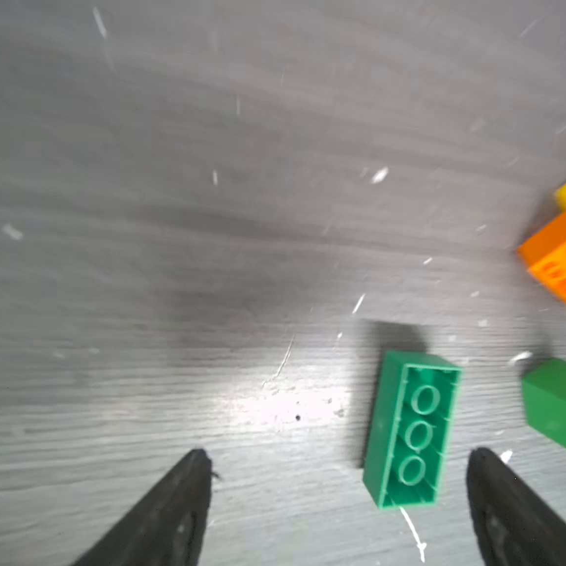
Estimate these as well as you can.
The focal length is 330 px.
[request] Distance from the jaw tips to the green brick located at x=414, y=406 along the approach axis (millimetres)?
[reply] About 46 millimetres along the axis.
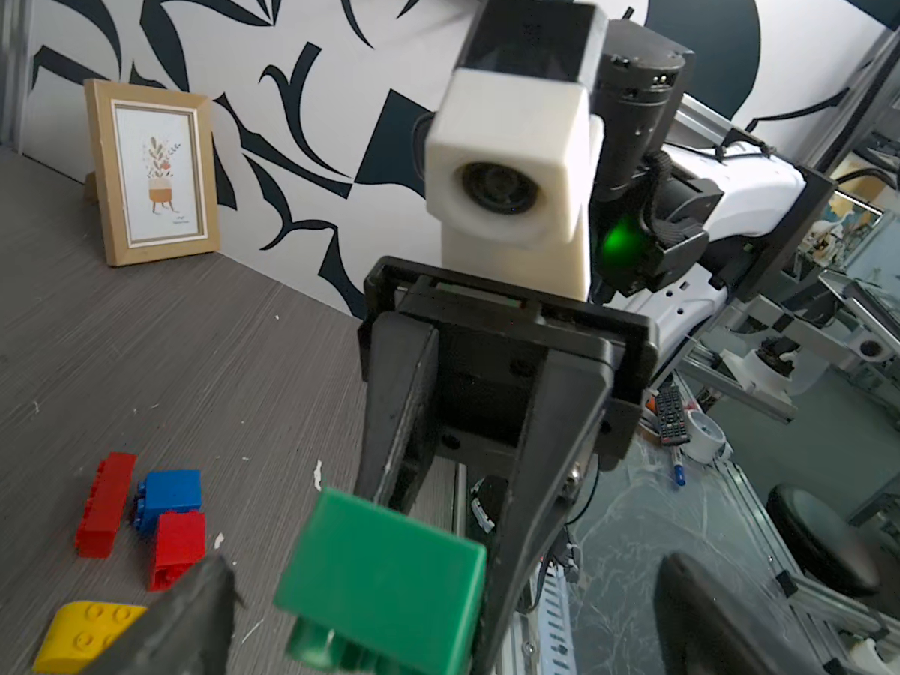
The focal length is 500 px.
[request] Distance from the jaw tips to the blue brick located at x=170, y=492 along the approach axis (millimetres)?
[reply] About 225 millimetres along the axis.
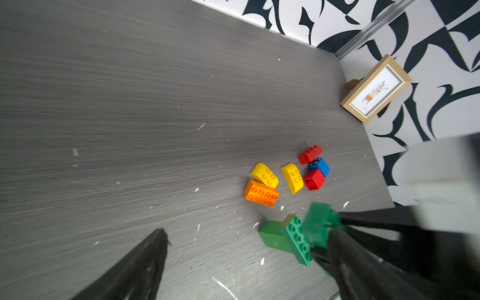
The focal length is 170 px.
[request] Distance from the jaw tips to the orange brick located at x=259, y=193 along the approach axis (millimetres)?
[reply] About 188 millimetres along the axis.
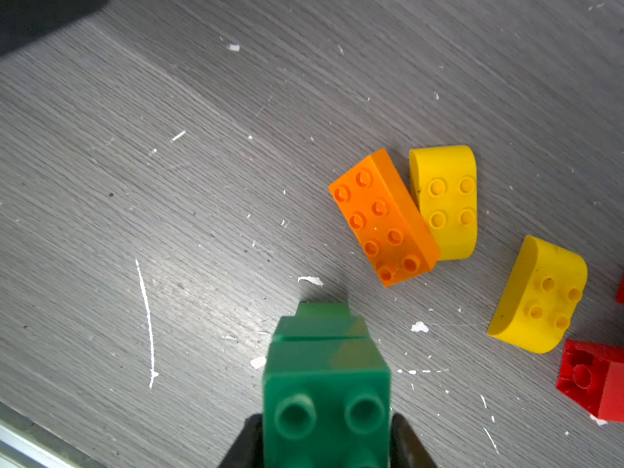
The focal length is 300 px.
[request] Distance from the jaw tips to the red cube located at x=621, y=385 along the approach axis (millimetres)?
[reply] About 57 millimetres along the axis.
